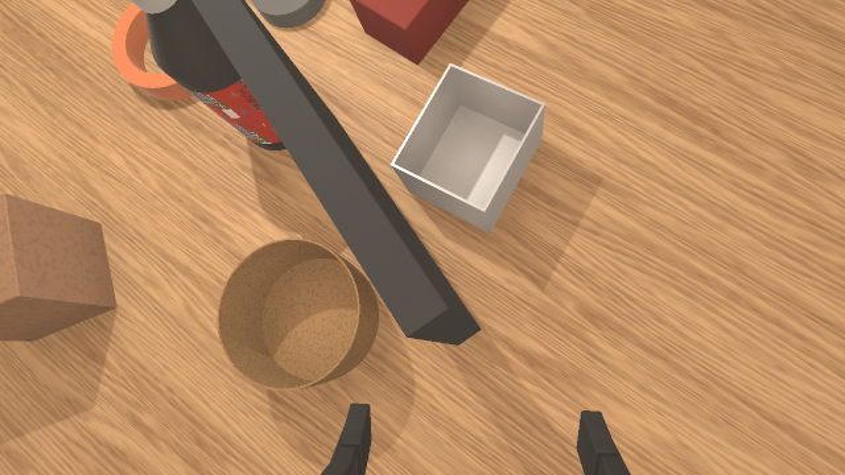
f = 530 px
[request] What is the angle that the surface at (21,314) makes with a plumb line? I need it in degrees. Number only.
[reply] 0
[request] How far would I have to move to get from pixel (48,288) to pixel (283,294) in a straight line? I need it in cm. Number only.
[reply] 16.4
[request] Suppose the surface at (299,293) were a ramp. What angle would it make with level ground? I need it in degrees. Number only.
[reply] 0
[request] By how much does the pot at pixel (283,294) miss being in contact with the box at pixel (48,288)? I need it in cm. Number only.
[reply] 12.8
